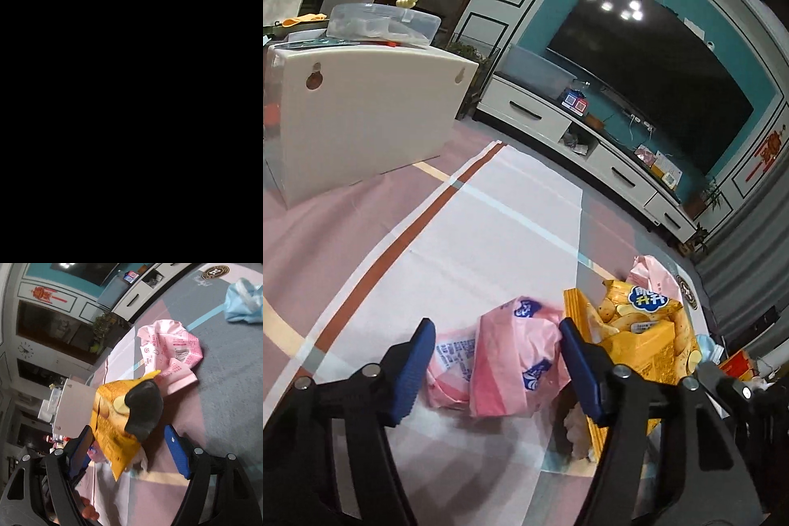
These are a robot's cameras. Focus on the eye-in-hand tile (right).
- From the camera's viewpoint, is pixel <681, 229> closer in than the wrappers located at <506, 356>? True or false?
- False.
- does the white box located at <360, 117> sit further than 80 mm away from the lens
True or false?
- True.
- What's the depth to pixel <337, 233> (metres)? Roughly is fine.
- Close to 0.13 m.
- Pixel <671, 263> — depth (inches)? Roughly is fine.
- It's 18 in away.
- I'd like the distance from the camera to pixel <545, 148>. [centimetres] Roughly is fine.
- Depth: 160 cm.
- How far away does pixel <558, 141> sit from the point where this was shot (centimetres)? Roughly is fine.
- The camera is 153 cm from pixel <558, 141>.
